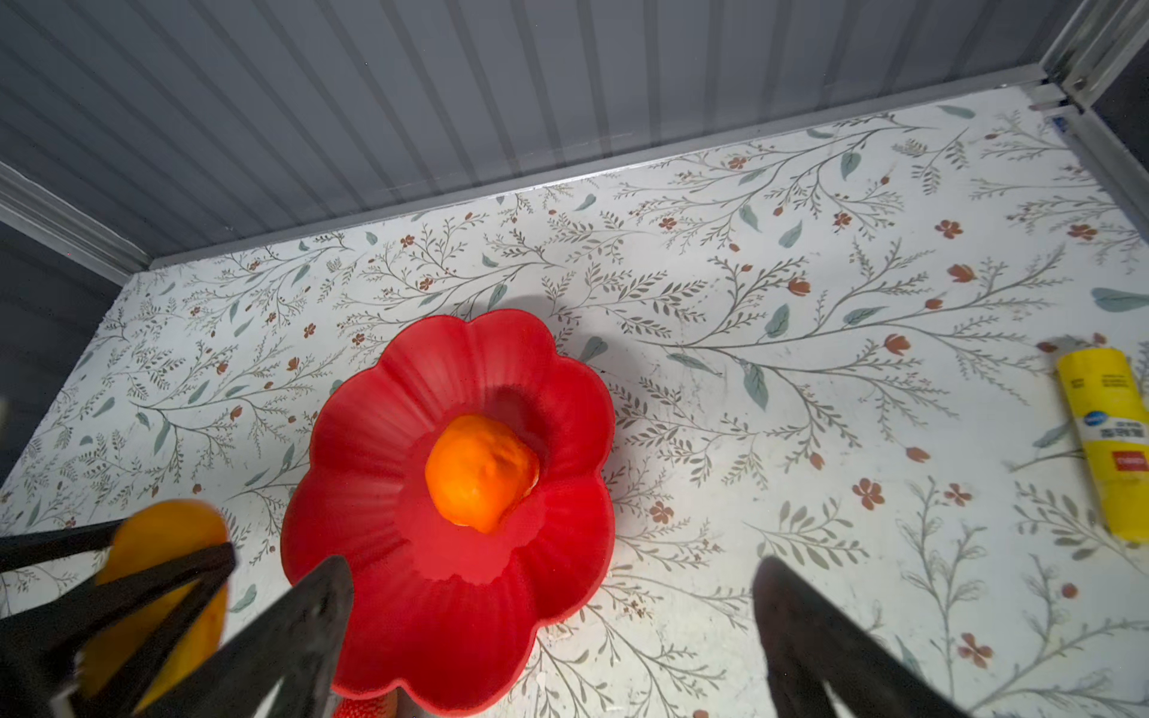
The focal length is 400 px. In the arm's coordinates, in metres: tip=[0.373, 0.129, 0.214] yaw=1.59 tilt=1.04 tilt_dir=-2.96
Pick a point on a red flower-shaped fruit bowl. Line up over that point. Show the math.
Red flower-shaped fruit bowl: at (456, 592)
Where the gripper would land: (632, 600)
Gap right in the picture ≈ -0.124 m
Gap up in the picture ≈ 0.006 m
Picture right, in the arm's axes = (cos(yaw), sin(yaw)) = (cos(1.59), sin(1.59)) = (-0.019, 1.000)
Picture up, in the arm's axes = (-sin(yaw), cos(yaw)) = (-1.000, -0.019)
Move = gap right * picture right + gap up * picture up = -0.124 * (-0.019, 1.000) + 0.006 * (-1.000, -0.019) = (-0.004, -0.124) m
New position = tip + move = (0.373, 0.129) + (-0.004, -0.124) = (0.369, 0.005) m
Distance to move = sqrt((-0.004)^2 + (-0.124)^2) = 0.124 m
Lined up already (within 0.02 m)? 0.124 >= 0.02, so no
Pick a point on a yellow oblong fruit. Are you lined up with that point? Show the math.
Yellow oblong fruit: at (181, 527)
Where the gripper would land: (632, 600)
Gap right in the picture ≈ -0.196 m
Gap up in the picture ≈ 0.028 m
Picture right, in the arm's axes = (cos(yaw), sin(yaw)) = (cos(1.59), sin(1.59)) = (-0.019, 1.000)
Picture up, in the arm's axes = (-sin(yaw), cos(yaw)) = (-1.000, -0.019)
Move = gap right * picture right + gap up * picture up = -0.196 * (-0.019, 1.000) + 0.028 * (-1.000, -0.019) = (-0.024, -0.197) m
New position = tip + move = (0.373, 0.129) + (-0.024, -0.197) = (0.349, -0.068) m
Distance to move = sqrt((-0.024)^2 + (-0.197)^2) = 0.198 m
Lined up (within 0.02 m)? 0.198 >= 0.02, so no
